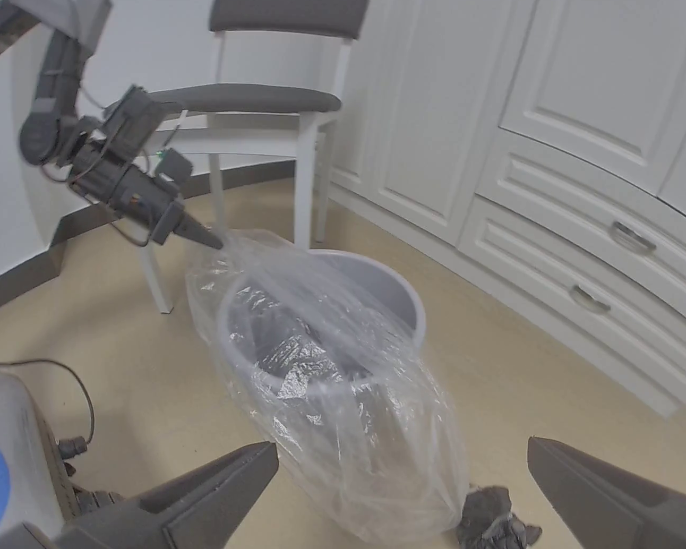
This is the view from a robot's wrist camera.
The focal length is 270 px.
At what distance from the camera does the spot at 611,457 appear?
A. 31.1 cm
B. 21.5 cm

A.

Estimate, in the real 3D scene, the distance from the spot at 606,327 to the spot at 202,169.
A. 155.2 cm
B. 86.1 cm

A.

How far does the camera sit from the spot at 619,352?
A. 20.5 cm
B. 44.4 cm

B.

Do you think the spot at 202,169 or the spot at 579,241 is closer to the camera?
A. the spot at 202,169
B. the spot at 579,241

B.

Quick one: depth of the spot at 606,327?
A. 46.7 cm
B. 26.7 cm

A.

